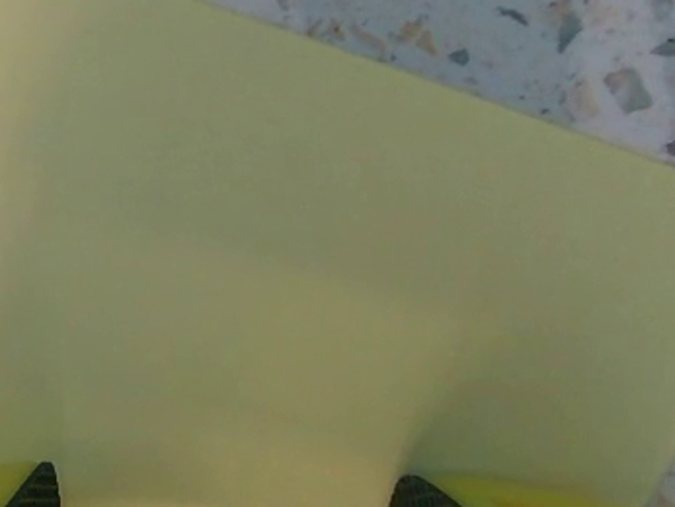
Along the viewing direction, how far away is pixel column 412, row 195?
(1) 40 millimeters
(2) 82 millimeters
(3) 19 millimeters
2
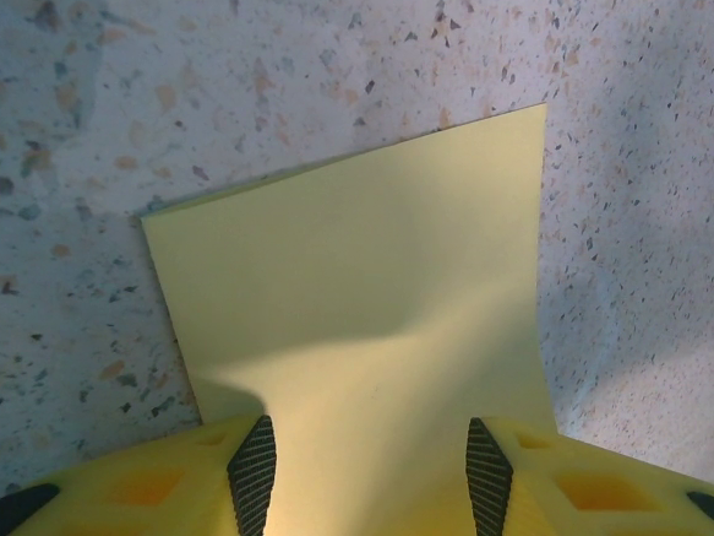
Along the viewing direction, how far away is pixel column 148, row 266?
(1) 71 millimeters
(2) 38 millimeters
1
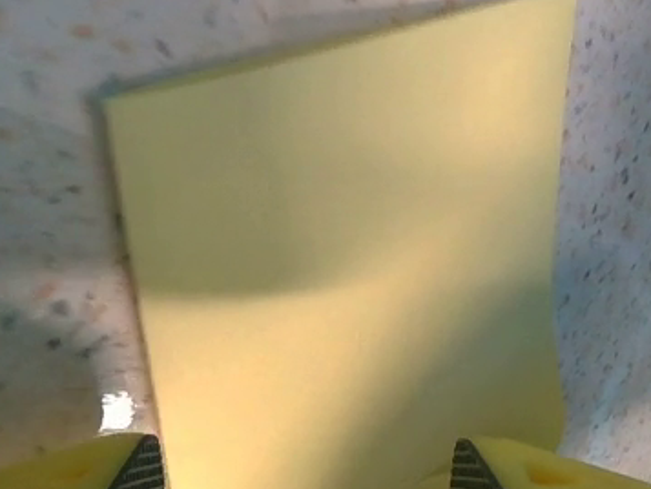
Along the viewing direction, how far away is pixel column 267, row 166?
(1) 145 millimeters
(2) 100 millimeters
2
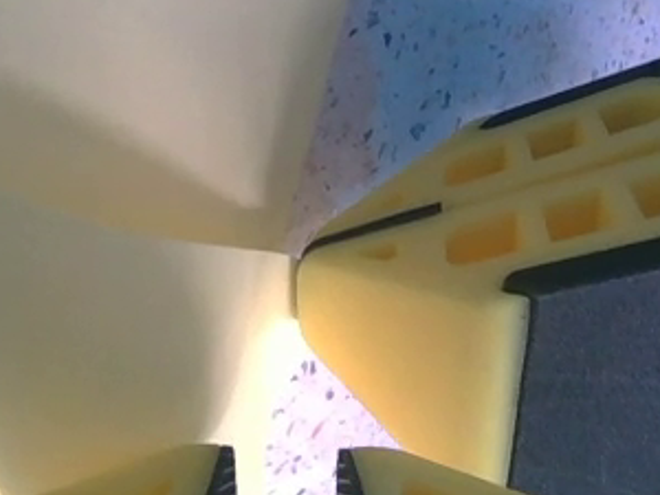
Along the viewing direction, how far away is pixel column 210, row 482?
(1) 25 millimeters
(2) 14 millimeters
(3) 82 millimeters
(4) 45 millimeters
3
